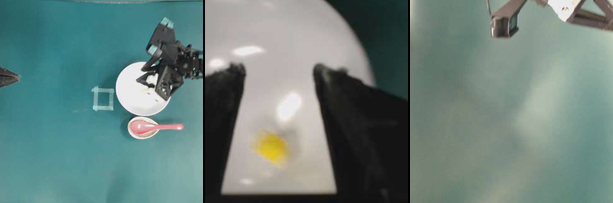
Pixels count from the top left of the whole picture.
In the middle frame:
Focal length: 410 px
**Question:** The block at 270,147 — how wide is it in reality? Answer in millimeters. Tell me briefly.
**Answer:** A gripper closing on the block at 270,147 needs an opening of about 24 millimeters.

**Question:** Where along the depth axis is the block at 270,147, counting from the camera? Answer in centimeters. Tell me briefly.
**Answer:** From where the picture was taken, the block at 270,147 is about 26.9 centimeters away.

